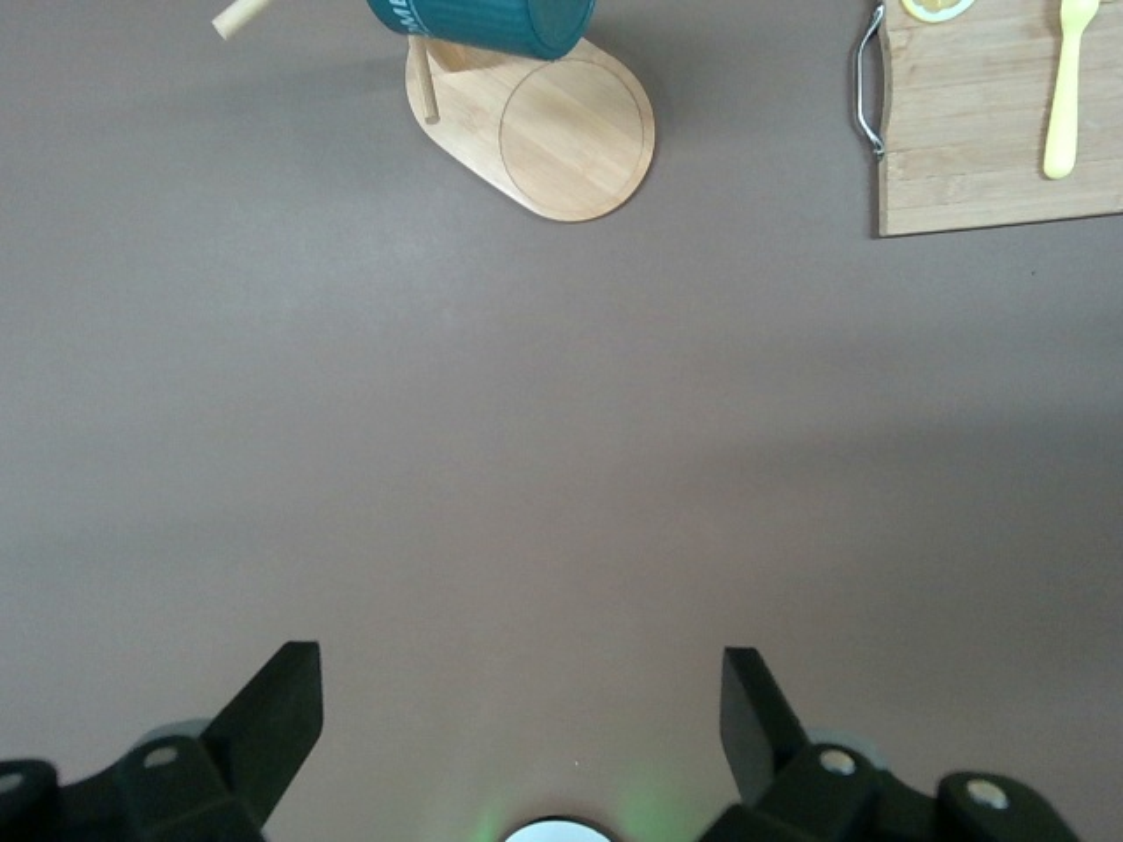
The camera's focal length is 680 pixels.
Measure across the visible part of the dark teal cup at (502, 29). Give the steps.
Physical span ~ 10.4 cm
Edge pixels: (392, 29), (585, 29)
Span in pixels = 585 - 392 = 193 px
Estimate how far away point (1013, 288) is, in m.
0.572
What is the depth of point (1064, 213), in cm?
54.2
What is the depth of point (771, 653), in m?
0.654
